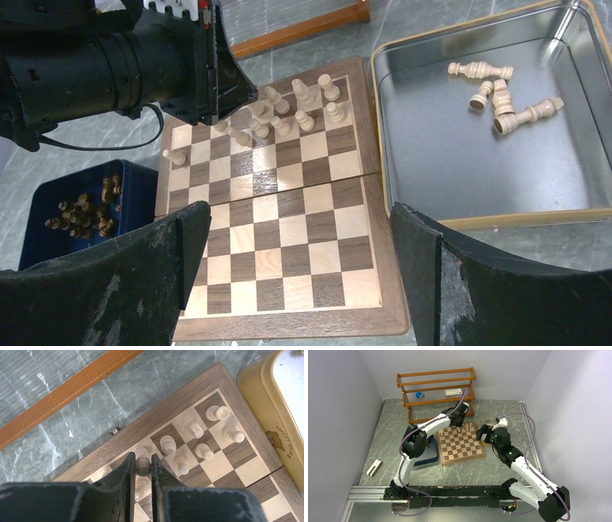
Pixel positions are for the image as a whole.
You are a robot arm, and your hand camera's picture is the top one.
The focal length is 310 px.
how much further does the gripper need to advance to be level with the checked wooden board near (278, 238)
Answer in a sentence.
To be level with the checked wooden board near (278, 238), the gripper must still advance 7.6cm.
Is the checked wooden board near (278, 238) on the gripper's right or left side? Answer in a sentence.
The lateral correction needed for the checked wooden board near (278, 238) is to the left.
